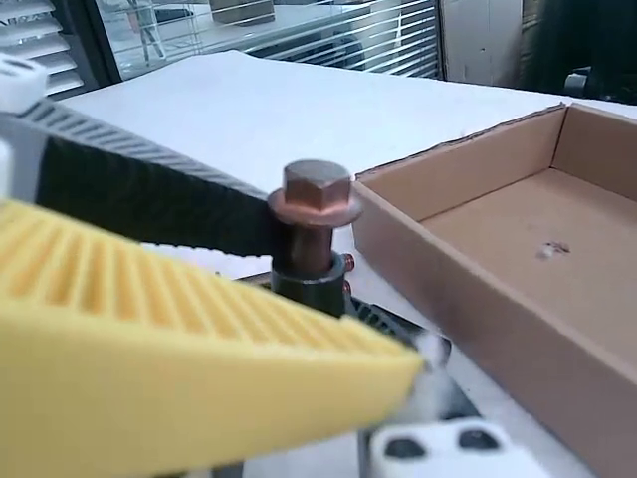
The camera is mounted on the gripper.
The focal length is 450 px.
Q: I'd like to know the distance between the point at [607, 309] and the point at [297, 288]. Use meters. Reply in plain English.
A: Around 0.155 meters.
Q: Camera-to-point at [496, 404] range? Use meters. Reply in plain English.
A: Its depth is about 0.167 meters.
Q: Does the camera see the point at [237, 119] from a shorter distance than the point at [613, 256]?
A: no
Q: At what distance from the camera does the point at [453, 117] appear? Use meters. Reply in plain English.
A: About 0.447 meters.
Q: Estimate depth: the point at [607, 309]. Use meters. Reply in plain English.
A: It's 0.201 meters away.
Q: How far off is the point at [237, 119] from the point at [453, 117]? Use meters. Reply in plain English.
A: They're about 0.233 meters apart.
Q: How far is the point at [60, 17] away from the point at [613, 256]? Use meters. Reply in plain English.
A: Roughly 0.762 meters.
